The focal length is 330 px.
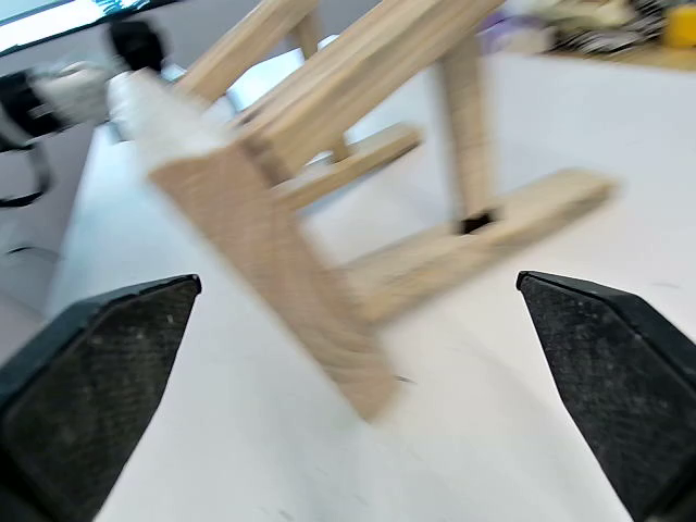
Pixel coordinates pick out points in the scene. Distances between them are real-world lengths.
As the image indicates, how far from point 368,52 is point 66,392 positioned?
0.115 meters

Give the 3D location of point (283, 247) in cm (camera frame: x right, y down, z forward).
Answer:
(-2.4, -0.8, 11.0)

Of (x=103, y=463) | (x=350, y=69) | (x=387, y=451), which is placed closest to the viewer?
(x=103, y=463)

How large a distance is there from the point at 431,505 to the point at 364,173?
0.296 metres

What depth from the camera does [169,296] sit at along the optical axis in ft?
0.272

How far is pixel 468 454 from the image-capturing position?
14.1cm

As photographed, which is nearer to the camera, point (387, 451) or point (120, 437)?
point (120, 437)

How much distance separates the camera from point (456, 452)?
142 millimetres

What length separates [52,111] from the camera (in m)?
0.340

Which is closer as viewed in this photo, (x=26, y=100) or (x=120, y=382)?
(x=120, y=382)

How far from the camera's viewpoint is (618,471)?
63mm

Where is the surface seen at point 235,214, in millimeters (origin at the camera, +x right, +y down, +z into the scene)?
(-36, -17, 100)

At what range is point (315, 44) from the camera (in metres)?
0.274

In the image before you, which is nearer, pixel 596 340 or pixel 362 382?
pixel 596 340

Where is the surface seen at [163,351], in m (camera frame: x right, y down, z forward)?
(-0.047, 0.020, 0.081)

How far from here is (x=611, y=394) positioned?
0.211 feet

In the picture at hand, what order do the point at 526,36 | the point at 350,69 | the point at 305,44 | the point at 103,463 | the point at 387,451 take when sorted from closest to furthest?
the point at 103,463 < the point at 350,69 < the point at 387,451 < the point at 305,44 < the point at 526,36

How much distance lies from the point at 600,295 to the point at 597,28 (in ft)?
2.166

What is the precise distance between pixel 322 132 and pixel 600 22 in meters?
0.648

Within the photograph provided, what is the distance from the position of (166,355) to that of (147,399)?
0.037ft

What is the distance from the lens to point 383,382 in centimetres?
15.7

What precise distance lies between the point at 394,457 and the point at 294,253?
0.335 feet

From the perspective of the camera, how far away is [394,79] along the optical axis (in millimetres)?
110
